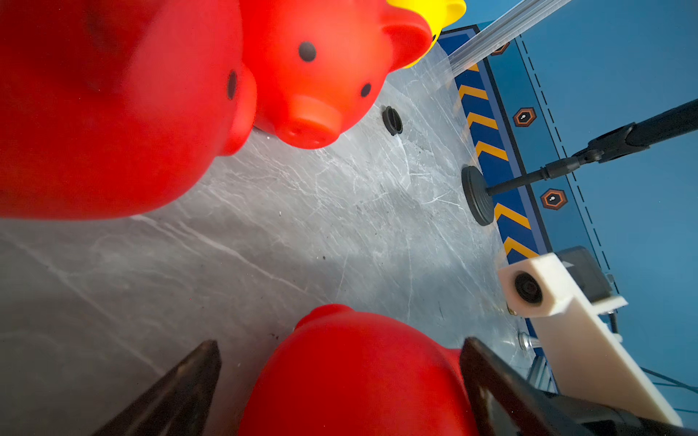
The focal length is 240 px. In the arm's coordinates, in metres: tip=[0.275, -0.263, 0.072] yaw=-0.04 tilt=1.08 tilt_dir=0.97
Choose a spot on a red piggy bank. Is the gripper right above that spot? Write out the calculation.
Red piggy bank: at (323, 50)
Spot straight below the gripper: (262, 342)
Offset right in the image ≈ -0.027 m, ignoring height (the point only appears right of the landing spot because of the viewpoint)
Offset up in the image ≈ 0.116 m
Image right, in the arm's axes = (cos(yaw), sin(yaw)) = (cos(-0.04), sin(-0.04)) = (0.999, -0.040)
Image up, in the arm's axes = (-sin(yaw), cos(yaw)) = (0.040, 0.999)
Move = offset right × image right + offset up × image up = -0.027 × (0.999, -0.040) + 0.116 × (0.040, 0.999) = (-0.022, 0.117) m
New position = tip + move = (0.275, -0.263) + (-0.022, 0.117) = (0.253, -0.146) m
Distance to move = √((-0.022)² + 0.117²) = 0.119 m
Lined up (within 0.02 m)? 0.119 ≥ 0.02, so no
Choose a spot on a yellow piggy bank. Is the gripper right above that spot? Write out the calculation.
Yellow piggy bank: at (442, 14)
Spot straight below the gripper: (262, 342)
Offset right in the image ≈ 0.122 m
Offset up in the image ≈ 0.294 m
Image right, in the arm's axes = (cos(yaw), sin(yaw)) = (cos(-0.04), sin(-0.04)) = (0.999, -0.040)
Image up, in the arm's axes = (-sin(yaw), cos(yaw)) = (0.040, 0.999)
Move = offset right × image right + offset up × image up = 0.122 × (0.999, -0.040) + 0.294 × (0.040, 0.999) = (0.134, 0.289) m
New position = tip + move = (0.275, -0.263) + (0.134, 0.289) = (0.409, 0.026) m
Distance to move = √(0.134² + 0.289²) = 0.319 m
Lined up (within 0.02 m)? 0.319 ≥ 0.02, so no
